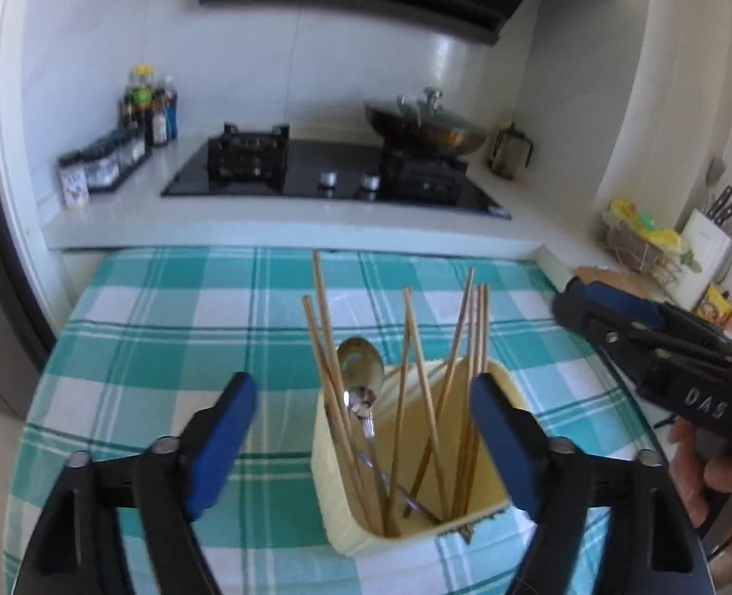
How far away does the checked cloth at (159,321) sit from the point where this was shot? A rough figure will do. Say it as you would aloud.
Fifteen inches
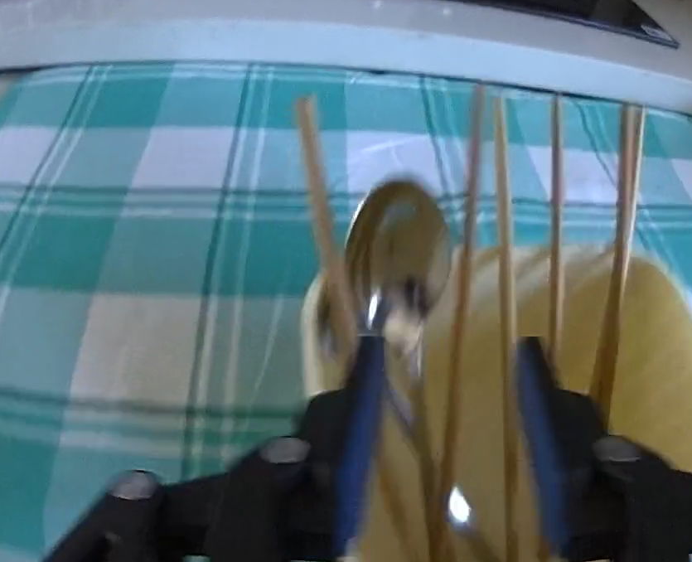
How far away does the white counter at (302,26) sit from the point where this was shot? A rough figure will do. Say it as you would aloud.
Eighteen inches
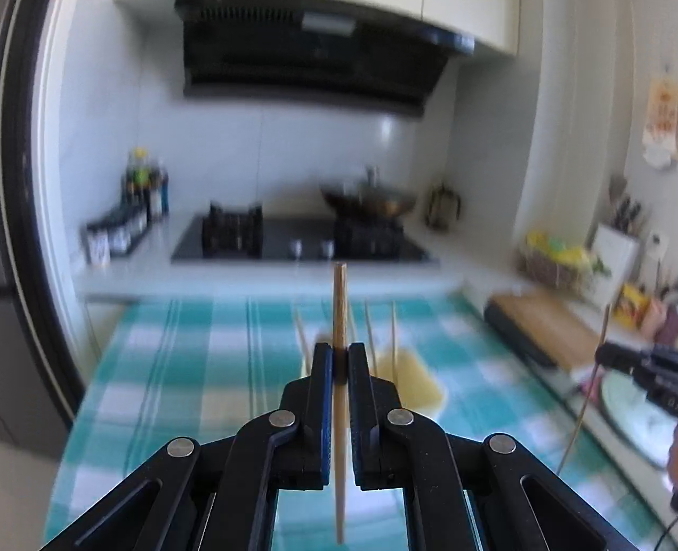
How far away does the cream utensil holder at (409,380) sit from the point where this was shot? A rough figure will do. Say it as you would aloud.
Seventeen inches
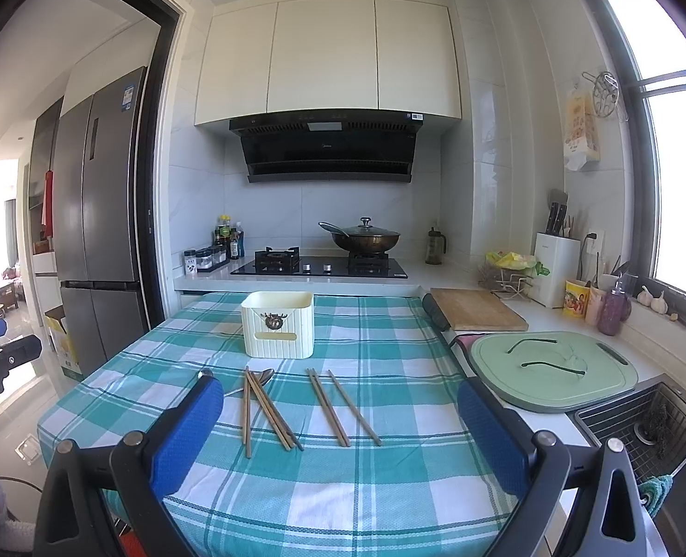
How far away does point (196,227) sit from the point where this was shot? A rough figure will do. Say it as you would aloud.
Fifty-one inches
